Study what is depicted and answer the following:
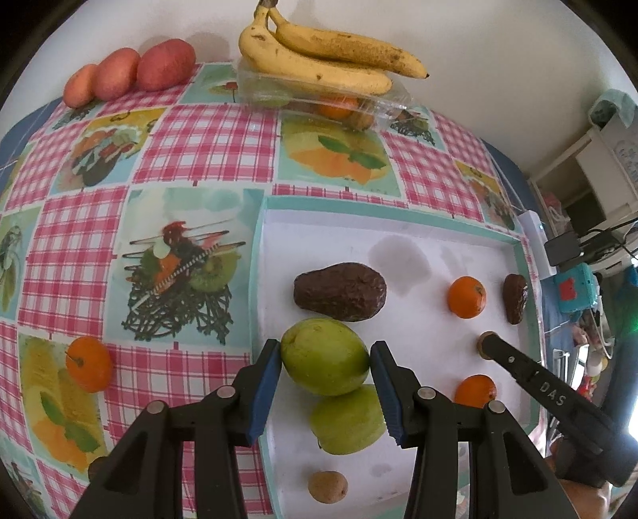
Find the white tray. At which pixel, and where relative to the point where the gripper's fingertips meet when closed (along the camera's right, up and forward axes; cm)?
(439,256), offset (10.8, 5.8, 8.0)

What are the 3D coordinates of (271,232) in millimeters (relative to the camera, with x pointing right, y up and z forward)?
(-36, 34, 167)

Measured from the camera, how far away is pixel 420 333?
7.12 inches

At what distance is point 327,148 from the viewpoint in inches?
8.29

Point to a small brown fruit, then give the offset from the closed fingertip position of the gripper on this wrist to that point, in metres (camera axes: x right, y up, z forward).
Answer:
(328,486), offset (0.003, -0.092, -0.019)

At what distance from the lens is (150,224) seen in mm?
146

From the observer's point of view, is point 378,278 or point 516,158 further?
point 516,158

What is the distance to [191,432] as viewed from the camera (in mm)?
60

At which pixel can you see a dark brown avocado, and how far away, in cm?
(340,292), 14.2 cm

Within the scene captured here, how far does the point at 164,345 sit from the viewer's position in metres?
0.13

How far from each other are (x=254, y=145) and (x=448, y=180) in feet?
0.73

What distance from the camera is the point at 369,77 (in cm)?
18.3

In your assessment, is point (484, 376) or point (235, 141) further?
point (235, 141)

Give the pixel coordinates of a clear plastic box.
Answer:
(319,100)

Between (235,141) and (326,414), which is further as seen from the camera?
(235,141)

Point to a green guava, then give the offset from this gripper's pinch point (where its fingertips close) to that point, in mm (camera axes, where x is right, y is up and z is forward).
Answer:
(324, 356), offset (1, 1, -25)

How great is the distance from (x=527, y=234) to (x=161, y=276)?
1.558 feet

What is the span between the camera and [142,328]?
12.8cm

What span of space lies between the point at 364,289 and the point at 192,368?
0.387ft

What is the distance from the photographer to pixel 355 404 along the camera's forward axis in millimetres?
119

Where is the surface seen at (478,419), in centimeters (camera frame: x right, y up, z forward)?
(5.4, -4.8, 6.2)

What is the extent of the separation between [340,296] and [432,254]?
0.12m
